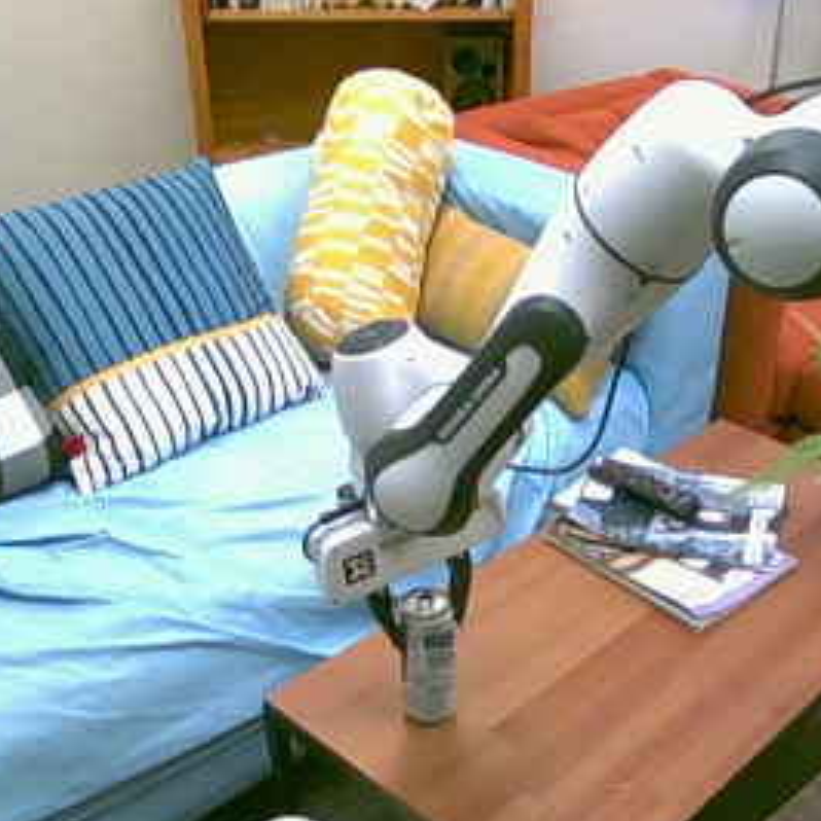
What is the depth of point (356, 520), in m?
1.15
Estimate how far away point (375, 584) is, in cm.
118.4
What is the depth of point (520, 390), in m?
0.91
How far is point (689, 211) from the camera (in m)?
0.82
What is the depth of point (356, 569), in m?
1.16
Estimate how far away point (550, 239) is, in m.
0.89
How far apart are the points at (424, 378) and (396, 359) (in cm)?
2.8
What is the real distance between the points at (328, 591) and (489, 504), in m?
0.18
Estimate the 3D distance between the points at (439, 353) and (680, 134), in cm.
32.2
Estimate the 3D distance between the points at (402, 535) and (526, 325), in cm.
34.3
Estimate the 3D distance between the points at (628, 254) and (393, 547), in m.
0.42
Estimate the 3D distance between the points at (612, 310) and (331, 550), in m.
0.39
